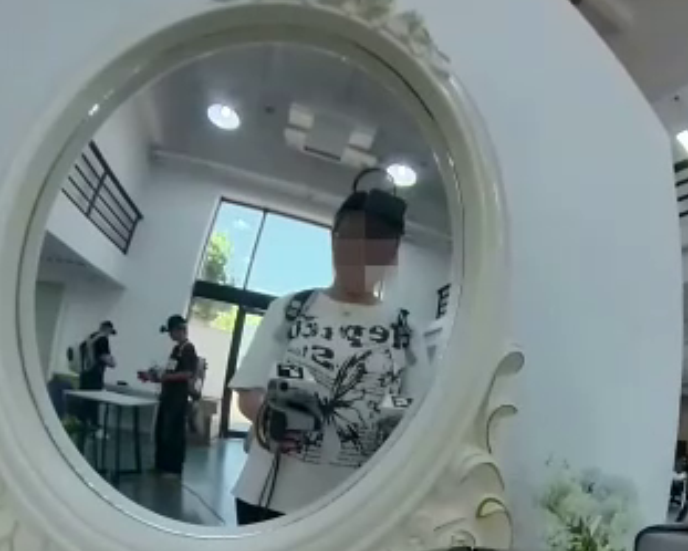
Depth estimate for the point at (403, 136), please.
A) 0.082 m
B) 0.142 m
C) 0.247 m
D) 0.430 m
D
In this picture, how far from the camera is the point at (582, 379)?
A) 0.393 m
B) 0.096 m
C) 0.793 m
D) 0.195 m
A
Depth of the point at (662, 390) from the viewer?
A) 0.465 m
B) 0.922 m
A
how far is the point at (503, 257) from the point at (313, 156) in real life
A) 0.247 m
B) 0.377 m
A
